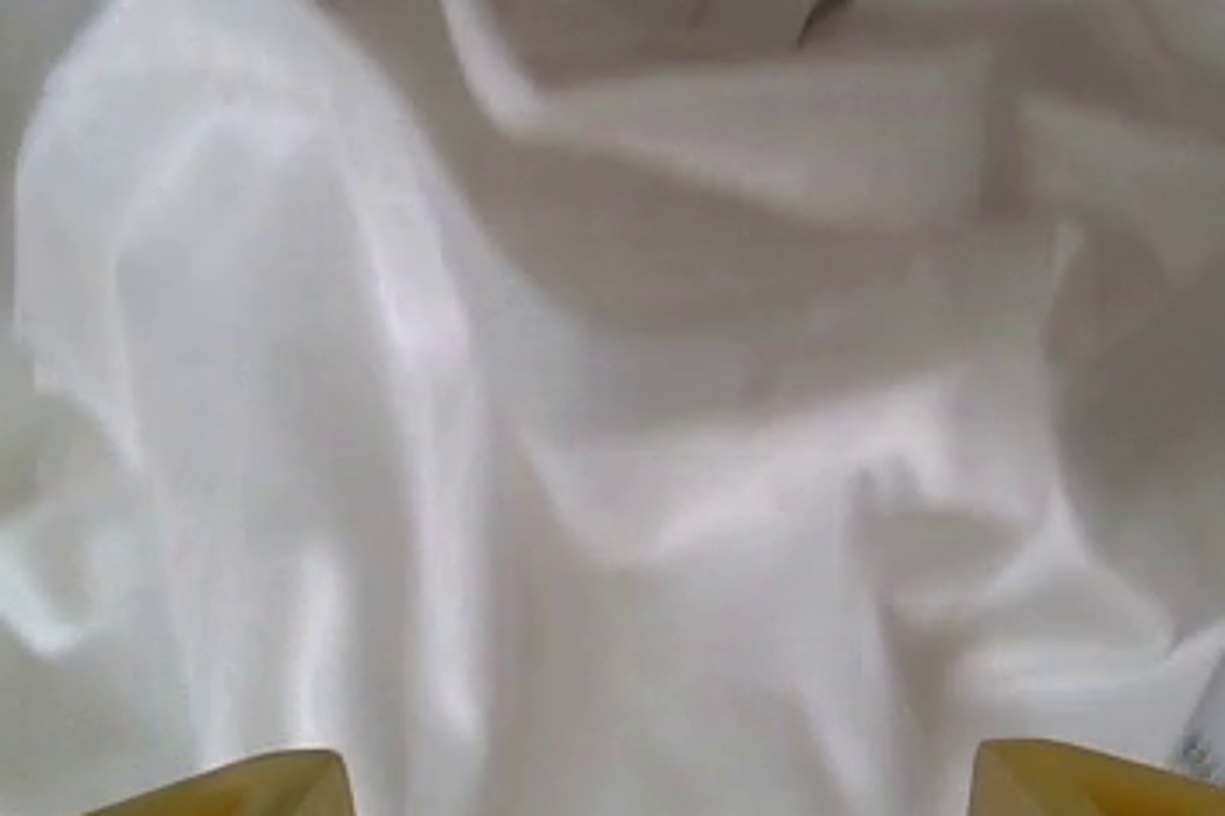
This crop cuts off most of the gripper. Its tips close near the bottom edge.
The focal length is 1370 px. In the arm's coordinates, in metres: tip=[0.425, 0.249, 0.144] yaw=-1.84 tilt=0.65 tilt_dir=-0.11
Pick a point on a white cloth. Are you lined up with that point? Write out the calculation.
White cloth: at (369, 320)
Going straight down, the gripper lands at: (740, 688)
Gap right in the image: about -0.049 m
Gap up in the image: about 0.049 m
Image right, in the arm's axes = (cos(yaw), sin(yaw)) = (cos(-1.84), sin(-1.84)) = (-0.266, -0.964)
Image up, in the arm's axes = (-sin(yaw), cos(yaw)) = (0.964, -0.266)
Move = gap right * image right + gap up * image up = -0.049 * (-0.266, -0.964) + 0.049 * (0.964, -0.266) = (0.060, 0.034) m
Target = tip + move = (0.425, 0.249) + (0.060, 0.034) = (0.485, 0.283) m
Distance to move = sqrt(0.060^2 + 0.034^2) = 0.069 m
Lined up (within 0.02 m)? 0.069 >= 0.02, so no
